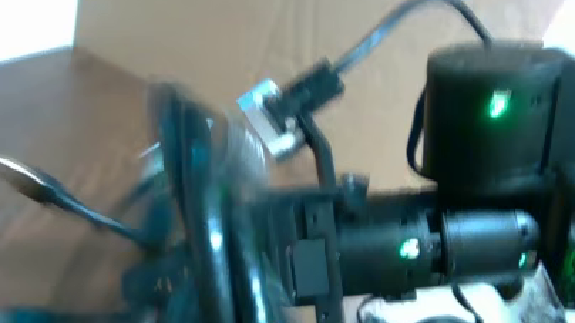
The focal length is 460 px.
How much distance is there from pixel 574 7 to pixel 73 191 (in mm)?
826

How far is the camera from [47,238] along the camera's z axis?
19.75 inches

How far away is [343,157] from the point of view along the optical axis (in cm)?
88.2

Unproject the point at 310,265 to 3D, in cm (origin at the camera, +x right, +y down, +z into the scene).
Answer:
(1.0, 4.8, 21.2)

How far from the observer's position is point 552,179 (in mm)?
229

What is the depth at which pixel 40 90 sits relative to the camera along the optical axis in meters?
0.765

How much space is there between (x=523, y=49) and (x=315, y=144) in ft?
0.353

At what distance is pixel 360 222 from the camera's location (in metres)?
0.238

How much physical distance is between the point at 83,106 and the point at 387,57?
52.1 centimetres

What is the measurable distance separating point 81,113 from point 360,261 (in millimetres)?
656

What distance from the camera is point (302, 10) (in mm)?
809

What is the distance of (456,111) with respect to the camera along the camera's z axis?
21.6 centimetres

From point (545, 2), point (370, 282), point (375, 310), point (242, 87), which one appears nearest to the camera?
point (370, 282)

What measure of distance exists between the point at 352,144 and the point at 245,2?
318 millimetres

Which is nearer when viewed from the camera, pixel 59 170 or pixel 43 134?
pixel 59 170

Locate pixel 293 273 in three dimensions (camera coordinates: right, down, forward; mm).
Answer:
(3, 52, 210)

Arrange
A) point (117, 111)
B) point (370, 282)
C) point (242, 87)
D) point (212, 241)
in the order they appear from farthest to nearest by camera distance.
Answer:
1. point (242, 87)
2. point (117, 111)
3. point (370, 282)
4. point (212, 241)

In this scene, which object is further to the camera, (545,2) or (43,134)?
(545,2)

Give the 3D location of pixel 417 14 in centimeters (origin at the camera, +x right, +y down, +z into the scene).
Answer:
(20.3, -23.1, 76.5)

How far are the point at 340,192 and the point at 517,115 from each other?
8.6 cm

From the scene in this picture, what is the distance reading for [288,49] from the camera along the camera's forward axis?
2.747 feet

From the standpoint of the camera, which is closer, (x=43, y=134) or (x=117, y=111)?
(x=43, y=134)

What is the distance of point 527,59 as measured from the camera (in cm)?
21.5
